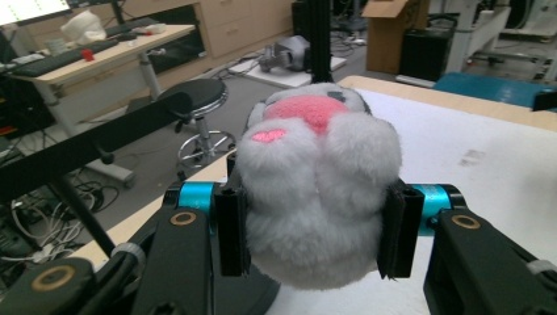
Checking: how far is the point at column 65, row 184 from my camera right now (feet)?
0.8 feet
Checking: how far is the point at column 100, row 88 from my camera right now (feet)?
5.4 feet
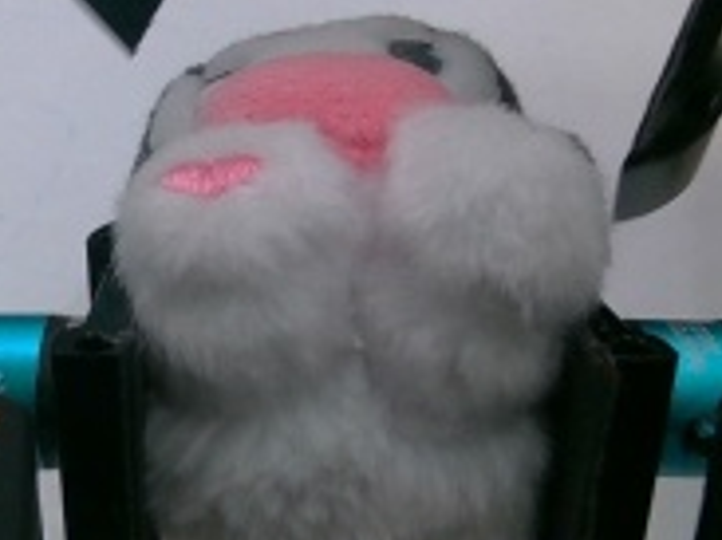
Checking: how far is the point at column 577, row 431 from my camera right now (feet)?
0.3 feet
Checking: how far is the point at column 487, row 431 from my camera right now (feet)?
0.3 feet
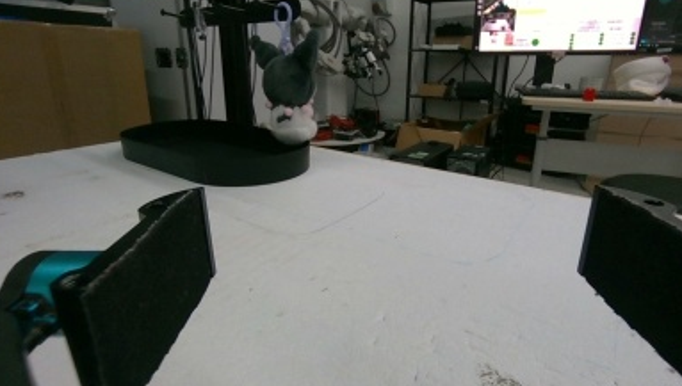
Checking: how far is the point at column 412, row 13 from my camera right now (feet)?
9.9 feet
Checking: how far is the point at column 221, row 379 from my camera right now (feet)?
0.6 feet
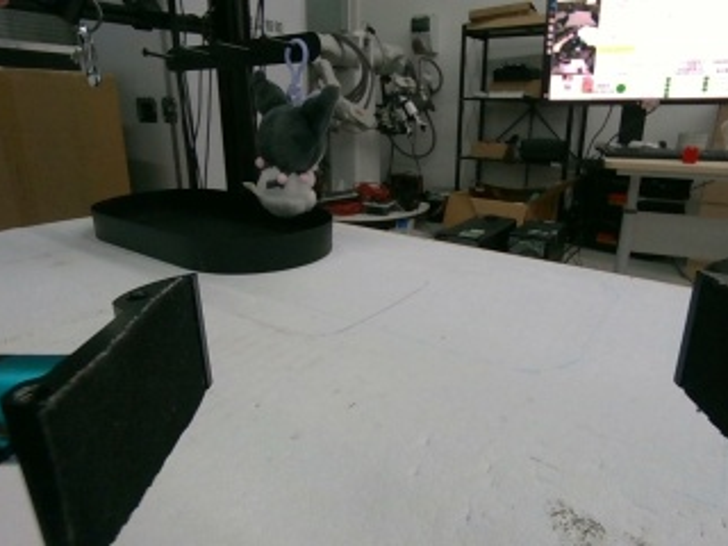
Checking: how far is the point at column 615, row 67 from my camera right now (feet)?
5.0 feet
Checking: how far is the point at column 542, row 337 from my camera right now (feet)?
1.0 feet
